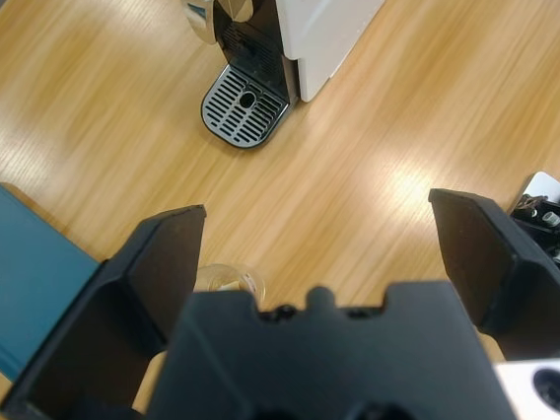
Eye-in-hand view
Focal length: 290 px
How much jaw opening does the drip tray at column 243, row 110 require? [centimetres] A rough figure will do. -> 8 centimetres.
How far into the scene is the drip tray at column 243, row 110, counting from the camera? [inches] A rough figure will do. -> 13 inches.
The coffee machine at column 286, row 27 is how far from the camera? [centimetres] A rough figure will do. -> 21 centimetres.
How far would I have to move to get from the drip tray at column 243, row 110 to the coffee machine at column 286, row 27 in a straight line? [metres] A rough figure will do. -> 0.14 metres.
